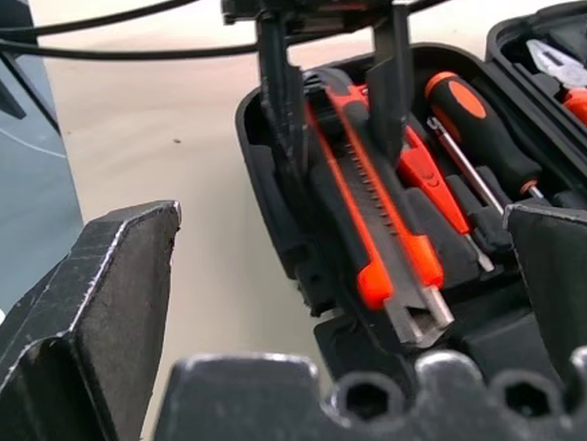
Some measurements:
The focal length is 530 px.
> Give me the range from the camera to the screwdriver at 476,125.
259 mm
> How do the surface at 523,375 and the surface at 509,307 compare, which is closer to the camera?
the surface at 523,375
> Depth estimate for the surface at 172,121, please.
309 mm
> Depth of the surface at 218,381 from the viewer?
52 mm
> distance camera the surface at 164,116
312 mm
